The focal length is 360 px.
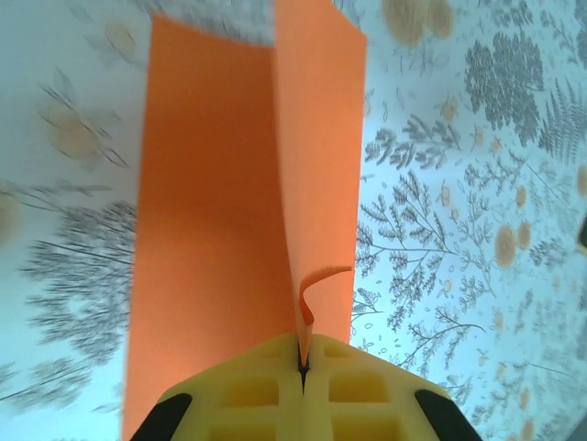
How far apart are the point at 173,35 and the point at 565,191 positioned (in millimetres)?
450

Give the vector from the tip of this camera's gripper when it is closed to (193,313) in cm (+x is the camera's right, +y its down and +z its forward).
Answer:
(-4.6, 0.5, 5.9)

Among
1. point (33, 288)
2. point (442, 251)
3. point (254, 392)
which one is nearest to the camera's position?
point (254, 392)

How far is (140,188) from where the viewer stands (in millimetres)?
140

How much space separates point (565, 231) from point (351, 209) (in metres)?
0.348

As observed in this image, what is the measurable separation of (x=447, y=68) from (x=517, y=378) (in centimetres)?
29.9

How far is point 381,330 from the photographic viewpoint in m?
0.226

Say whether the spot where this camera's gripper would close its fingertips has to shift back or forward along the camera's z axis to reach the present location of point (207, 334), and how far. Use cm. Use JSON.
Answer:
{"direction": "forward", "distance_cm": 6.3}

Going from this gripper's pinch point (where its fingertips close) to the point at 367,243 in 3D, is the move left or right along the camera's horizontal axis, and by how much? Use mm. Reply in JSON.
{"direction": "right", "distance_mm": 41}

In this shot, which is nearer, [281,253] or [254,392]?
[254,392]

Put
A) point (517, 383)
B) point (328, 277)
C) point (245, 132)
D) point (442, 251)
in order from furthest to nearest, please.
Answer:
point (517, 383)
point (442, 251)
point (328, 277)
point (245, 132)

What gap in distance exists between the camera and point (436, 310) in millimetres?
261

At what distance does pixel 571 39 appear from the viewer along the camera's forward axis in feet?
1.338

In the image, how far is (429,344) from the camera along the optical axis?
0.258 m

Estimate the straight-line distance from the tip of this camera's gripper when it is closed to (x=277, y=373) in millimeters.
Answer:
24

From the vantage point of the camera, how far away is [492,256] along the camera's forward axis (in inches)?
12.20

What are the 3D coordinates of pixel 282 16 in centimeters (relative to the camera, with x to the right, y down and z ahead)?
(-0.7, -10.2, 17.8)

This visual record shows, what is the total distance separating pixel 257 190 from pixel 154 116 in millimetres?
54

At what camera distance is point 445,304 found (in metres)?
0.268

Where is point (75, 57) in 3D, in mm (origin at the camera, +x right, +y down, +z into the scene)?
(-79, -58, 126)

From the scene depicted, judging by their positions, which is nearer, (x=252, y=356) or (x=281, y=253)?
(x=252, y=356)

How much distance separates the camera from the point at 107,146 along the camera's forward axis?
13.3 centimetres

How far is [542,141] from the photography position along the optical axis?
0.368 metres

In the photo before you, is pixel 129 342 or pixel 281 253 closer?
pixel 129 342

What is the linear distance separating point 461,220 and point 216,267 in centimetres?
20.6

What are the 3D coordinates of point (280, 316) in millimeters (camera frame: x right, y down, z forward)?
(-8, 47, 178)

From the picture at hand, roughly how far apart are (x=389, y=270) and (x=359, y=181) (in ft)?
0.203
